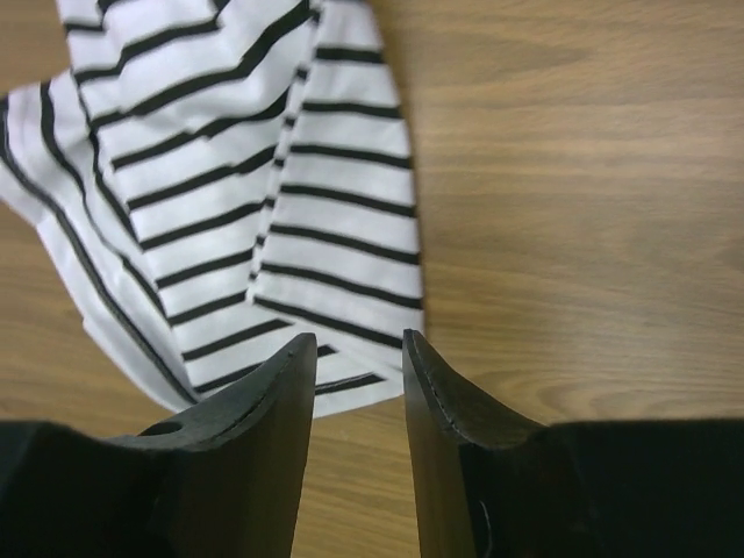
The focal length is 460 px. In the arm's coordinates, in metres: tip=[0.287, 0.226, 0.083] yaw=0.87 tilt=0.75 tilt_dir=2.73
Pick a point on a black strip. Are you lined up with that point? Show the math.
Black strip: pixel (293, 231)
Going straight down, the gripper lands at: (394, 306)
Gap right in the picture ≈ -0.043 m
Gap up in the picture ≈ 0.033 m
Picture right, in the arm's axes = (cos(yaw), sin(yaw)) = (cos(0.87), sin(0.87)) = (0.645, 0.764)
Picture up, in the arm's axes = (-sin(yaw), cos(yaw)) = (-0.764, 0.645)
Move = gap right × picture right + gap up × picture up = -0.043 × (0.645, 0.764) + 0.033 × (-0.764, 0.645) = (-0.053, -0.012) m
New position = tip + move = (0.287, 0.226) + (-0.053, -0.012) = (0.234, 0.214) m
Length of the move = √((-0.053)² + (-0.012)²) = 0.054 m
Lined up (within 0.02 m)? 0.054 ≥ 0.02, so no
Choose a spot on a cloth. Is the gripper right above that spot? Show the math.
Cloth: pixel (207, 174)
Going straight down, the gripper lands at: (394, 306)
Gap right in the picture ≈ -0.076 m
Gap up in the picture ≈ 0.058 m
Picture right, in the arm's axes = (cos(yaw), sin(yaw)) = (cos(0.87), sin(0.87)) = (0.645, 0.764)
Picture up, in the arm's axes = (-sin(yaw), cos(yaw)) = (-0.764, 0.645)
Move = gap right × picture right + gap up × picture up = -0.076 × (0.645, 0.764) + 0.058 × (-0.764, 0.645) = (-0.093, -0.021) m
New position = tip + move = (0.287, 0.226) + (-0.093, -0.021) = (0.194, 0.205) m
Length of the move = √((-0.093)² + (-0.021)²) = 0.095 m
Lined up (within 0.02 m)? 0.095 ≥ 0.02, so no
